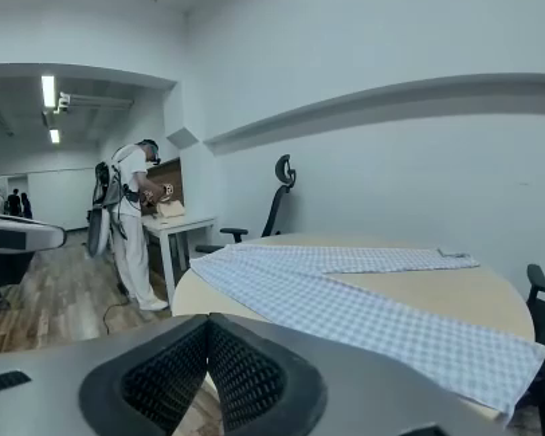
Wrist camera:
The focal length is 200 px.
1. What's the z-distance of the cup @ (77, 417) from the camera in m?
I'd need a view that shows the cup, and this one doesn't.
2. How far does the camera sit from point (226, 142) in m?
Around 1.87 m
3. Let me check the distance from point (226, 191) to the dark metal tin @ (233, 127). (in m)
The camera can't see the dark metal tin from here.
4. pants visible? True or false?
True
